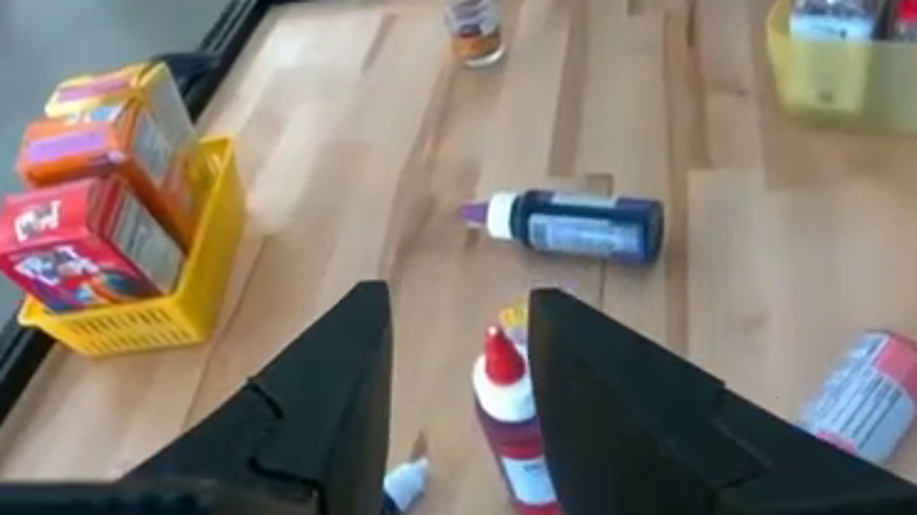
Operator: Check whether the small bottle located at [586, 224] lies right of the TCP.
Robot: Yes
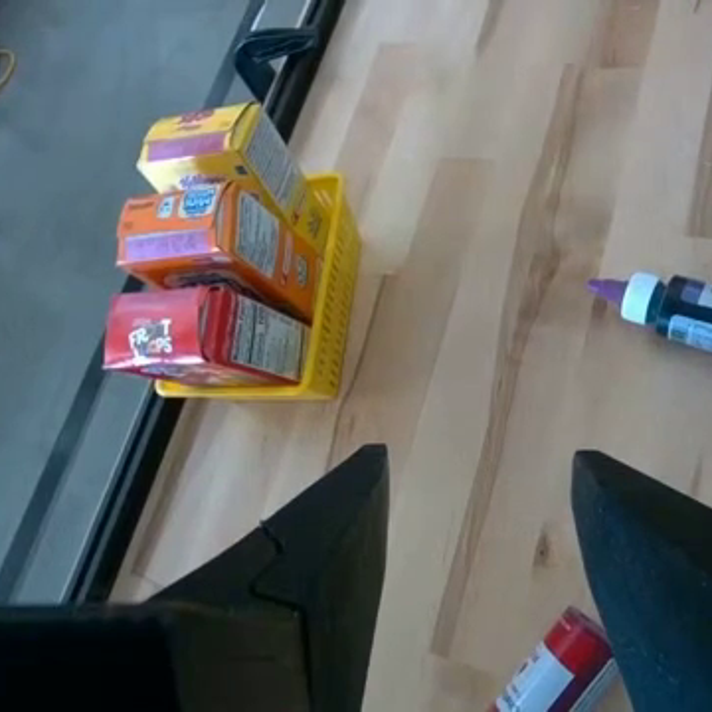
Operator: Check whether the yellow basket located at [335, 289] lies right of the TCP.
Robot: No
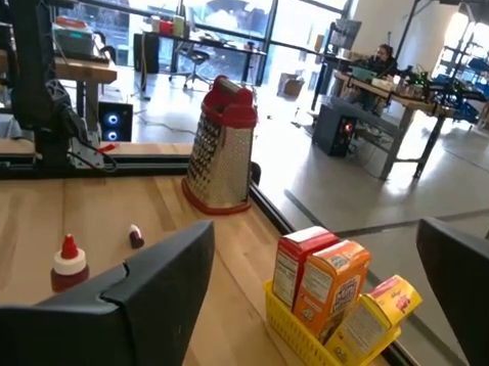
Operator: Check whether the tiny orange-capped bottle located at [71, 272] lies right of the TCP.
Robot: No
